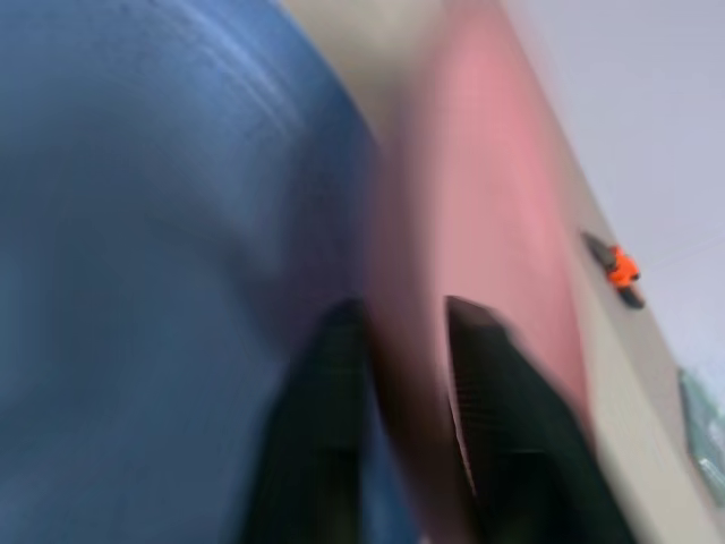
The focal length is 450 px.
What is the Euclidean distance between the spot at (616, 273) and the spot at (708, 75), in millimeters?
213 millimeters
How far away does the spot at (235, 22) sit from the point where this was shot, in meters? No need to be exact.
0.15 meters
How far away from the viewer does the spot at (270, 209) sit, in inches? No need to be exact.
6 inches
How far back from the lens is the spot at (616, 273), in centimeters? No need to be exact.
48 centimeters
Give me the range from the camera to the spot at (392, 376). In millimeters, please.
80 millimeters
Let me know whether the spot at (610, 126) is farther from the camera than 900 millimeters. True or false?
False
